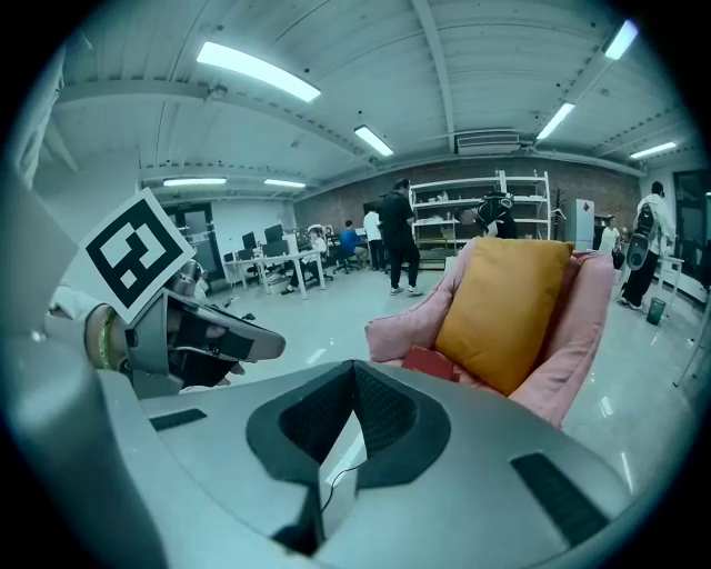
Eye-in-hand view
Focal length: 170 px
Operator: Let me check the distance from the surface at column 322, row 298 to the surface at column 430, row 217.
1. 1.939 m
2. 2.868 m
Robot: 2
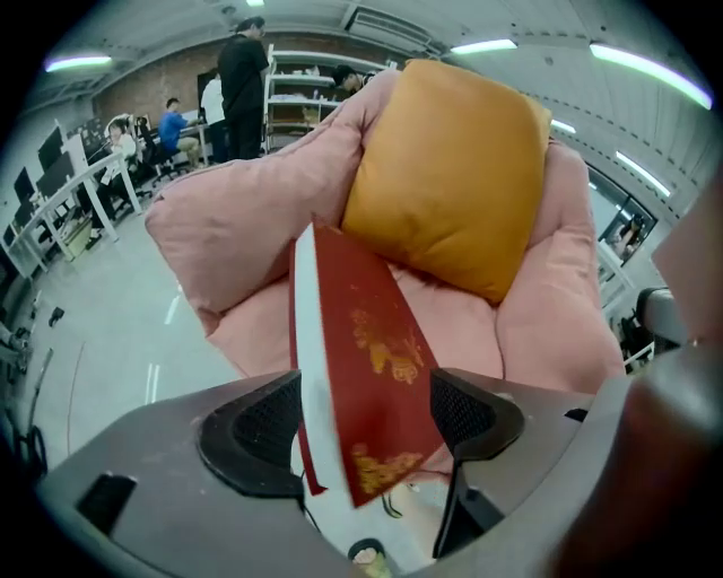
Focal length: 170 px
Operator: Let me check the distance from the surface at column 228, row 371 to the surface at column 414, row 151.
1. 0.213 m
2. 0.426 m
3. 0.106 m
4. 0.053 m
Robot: 2
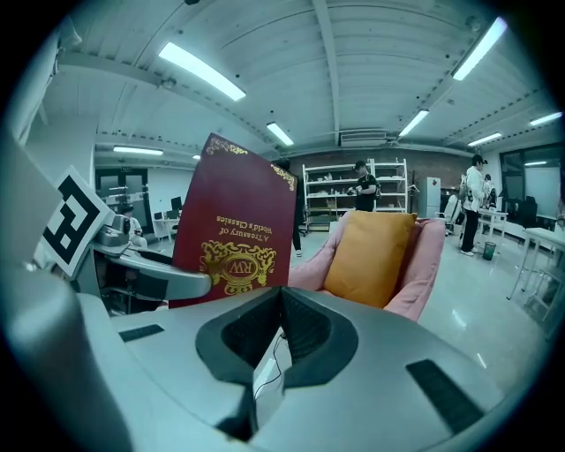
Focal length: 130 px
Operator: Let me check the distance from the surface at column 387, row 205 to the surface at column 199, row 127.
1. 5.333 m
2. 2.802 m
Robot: 1
